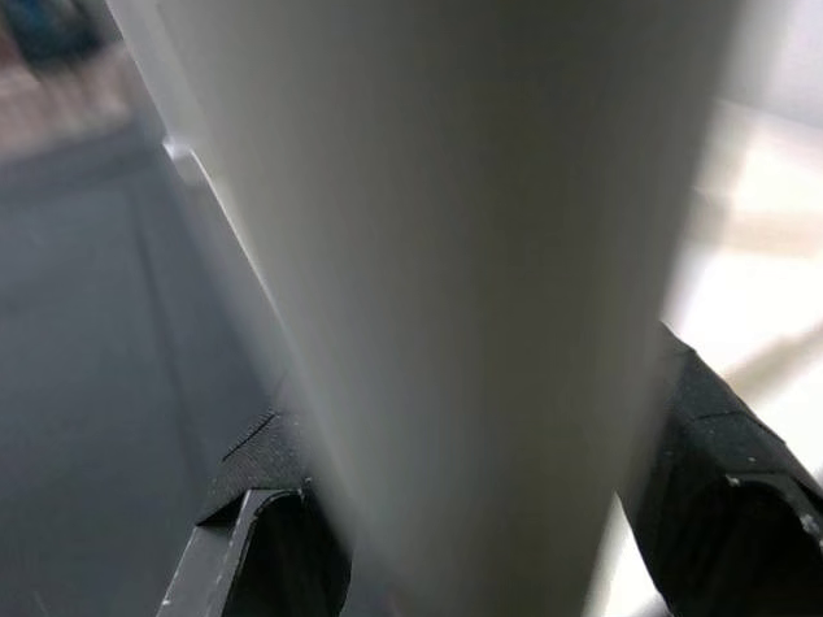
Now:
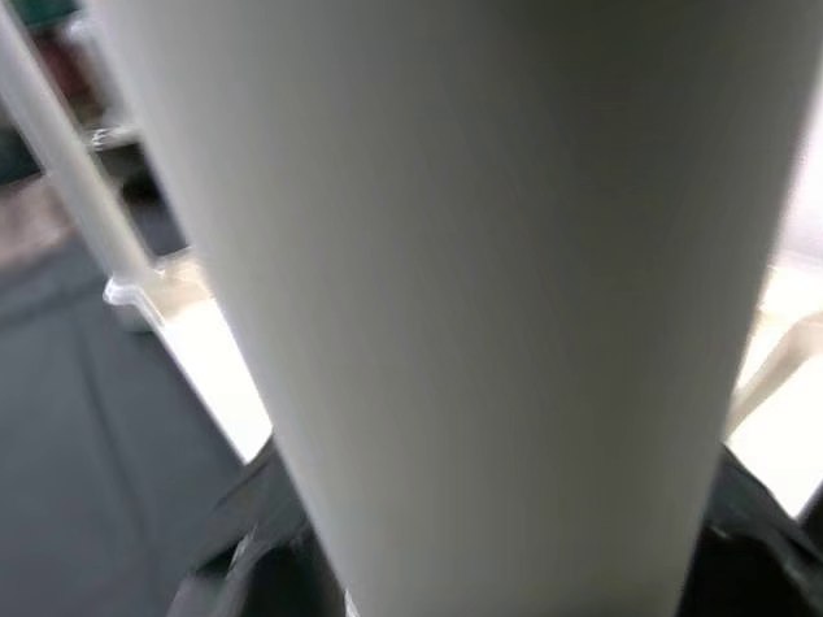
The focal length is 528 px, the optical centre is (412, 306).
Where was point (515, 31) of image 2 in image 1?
out of view
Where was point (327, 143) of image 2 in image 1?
out of view
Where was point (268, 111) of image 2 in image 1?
out of view
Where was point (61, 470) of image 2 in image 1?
[101, 369]
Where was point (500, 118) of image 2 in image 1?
out of view
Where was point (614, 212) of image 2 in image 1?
out of view
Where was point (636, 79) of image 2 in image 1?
out of view
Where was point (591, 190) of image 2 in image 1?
out of view
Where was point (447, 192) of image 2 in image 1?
out of view
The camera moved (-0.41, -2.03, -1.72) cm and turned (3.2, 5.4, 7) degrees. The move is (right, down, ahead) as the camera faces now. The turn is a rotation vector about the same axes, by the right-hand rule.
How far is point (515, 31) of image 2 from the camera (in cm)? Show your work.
In image 1: out of view, so can't triangulate
Depth by eye ≈ 3.4 cm
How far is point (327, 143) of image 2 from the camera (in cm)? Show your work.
In image 1: out of view, so can't triangulate
Depth by eye ≈ 3.8 cm
